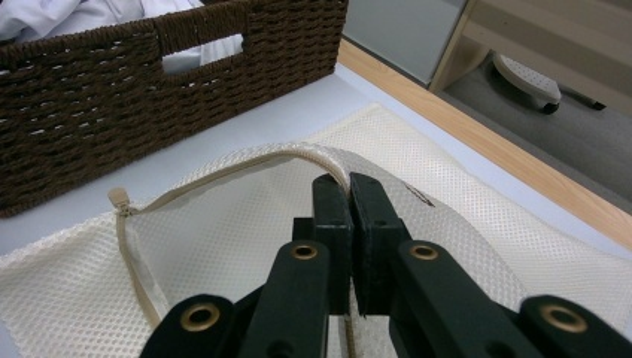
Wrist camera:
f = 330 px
less depth (the spot at pixel <17, 109> vs the spot at pixel <479, 343>) - The spot at pixel <479, 343>
depth to the spot at pixel <433, 275> - 0.062 meters
farther object (the spot at pixel <604, 51> | the spot at pixel <327, 182>) - The spot at pixel <604, 51>
closest between the spot at pixel <386, 27> and the spot at pixel <295, 99> - The spot at pixel <295, 99>
